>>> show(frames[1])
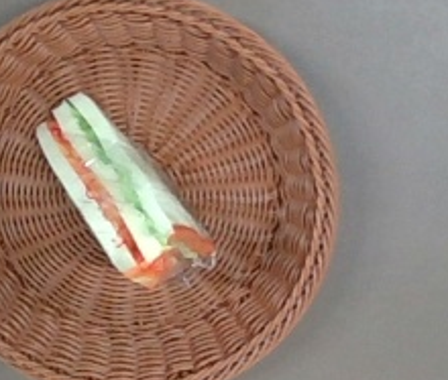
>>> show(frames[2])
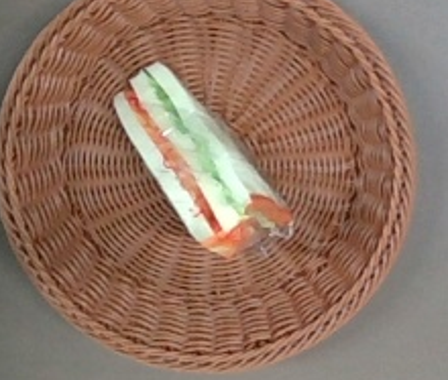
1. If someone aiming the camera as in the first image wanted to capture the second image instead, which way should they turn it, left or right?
left
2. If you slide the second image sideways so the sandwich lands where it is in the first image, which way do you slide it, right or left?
left
